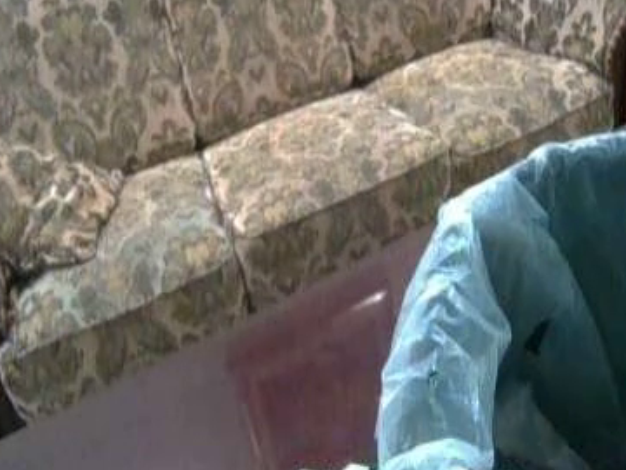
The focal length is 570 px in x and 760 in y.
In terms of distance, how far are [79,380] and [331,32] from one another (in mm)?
1114

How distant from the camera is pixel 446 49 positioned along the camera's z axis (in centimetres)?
196.8

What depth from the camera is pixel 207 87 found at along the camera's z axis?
1.816 meters

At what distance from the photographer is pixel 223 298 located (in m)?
1.356

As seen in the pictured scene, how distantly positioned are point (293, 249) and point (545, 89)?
789 mm

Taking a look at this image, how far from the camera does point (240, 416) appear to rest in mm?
809

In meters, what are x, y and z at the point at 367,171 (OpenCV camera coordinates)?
(0.139, -0.118, 1.403)

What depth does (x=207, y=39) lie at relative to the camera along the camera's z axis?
180.6cm

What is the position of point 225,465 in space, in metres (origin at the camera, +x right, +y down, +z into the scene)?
(-0.113, 0.226, 0.742)

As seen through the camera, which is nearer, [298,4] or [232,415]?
[232,415]

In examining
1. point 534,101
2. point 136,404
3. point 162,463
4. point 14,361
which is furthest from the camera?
point 534,101

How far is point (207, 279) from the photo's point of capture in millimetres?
1335

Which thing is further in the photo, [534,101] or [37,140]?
[37,140]

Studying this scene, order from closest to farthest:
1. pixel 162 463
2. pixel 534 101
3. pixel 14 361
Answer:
pixel 162 463, pixel 14 361, pixel 534 101

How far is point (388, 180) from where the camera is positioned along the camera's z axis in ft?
4.553

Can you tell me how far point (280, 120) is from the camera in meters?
1.798

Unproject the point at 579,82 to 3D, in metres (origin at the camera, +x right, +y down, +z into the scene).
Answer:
(0.755, -0.324, 1.542)

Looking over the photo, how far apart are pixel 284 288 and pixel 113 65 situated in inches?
30.98

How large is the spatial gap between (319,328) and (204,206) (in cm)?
67.3

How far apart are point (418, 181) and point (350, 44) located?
0.640 meters

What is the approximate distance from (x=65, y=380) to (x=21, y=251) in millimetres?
272

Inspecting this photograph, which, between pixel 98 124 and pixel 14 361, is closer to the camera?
pixel 14 361

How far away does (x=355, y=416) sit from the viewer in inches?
29.37
